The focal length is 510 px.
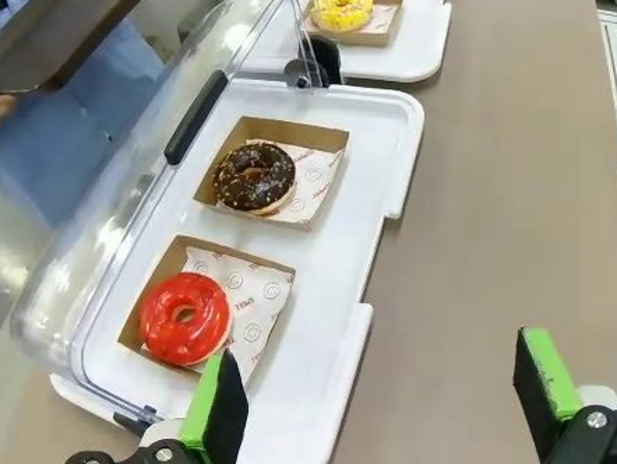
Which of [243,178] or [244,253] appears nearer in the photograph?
[244,253]

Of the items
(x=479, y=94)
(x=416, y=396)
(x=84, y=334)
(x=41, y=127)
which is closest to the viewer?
(x=84, y=334)

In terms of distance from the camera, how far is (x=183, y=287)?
1.580ft

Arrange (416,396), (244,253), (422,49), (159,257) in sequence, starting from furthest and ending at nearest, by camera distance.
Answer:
(422,49) → (159,257) → (244,253) → (416,396)

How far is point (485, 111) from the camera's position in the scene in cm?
58.9

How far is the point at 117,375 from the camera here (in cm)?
47.3

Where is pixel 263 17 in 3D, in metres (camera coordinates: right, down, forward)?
(-0.044, -0.200, 0.445)

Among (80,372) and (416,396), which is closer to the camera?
(80,372)

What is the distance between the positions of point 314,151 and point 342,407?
0.983 ft

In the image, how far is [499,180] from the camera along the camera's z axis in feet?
1.74

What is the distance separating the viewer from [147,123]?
391mm

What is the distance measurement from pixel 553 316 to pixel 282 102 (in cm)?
40.7

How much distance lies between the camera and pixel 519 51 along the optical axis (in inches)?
25.20

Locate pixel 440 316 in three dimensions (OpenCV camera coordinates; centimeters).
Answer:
(12.3, 8.0, 46.1)

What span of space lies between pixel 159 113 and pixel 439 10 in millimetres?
482

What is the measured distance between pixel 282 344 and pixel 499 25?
55.5 centimetres

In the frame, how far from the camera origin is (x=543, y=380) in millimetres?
103

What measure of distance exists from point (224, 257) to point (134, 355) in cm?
13.7

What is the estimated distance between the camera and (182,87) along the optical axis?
0.41m

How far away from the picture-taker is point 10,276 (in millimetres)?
1702

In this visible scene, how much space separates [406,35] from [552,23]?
9.23 inches

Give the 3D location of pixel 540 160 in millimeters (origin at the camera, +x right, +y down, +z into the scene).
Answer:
(266, -81, 534)
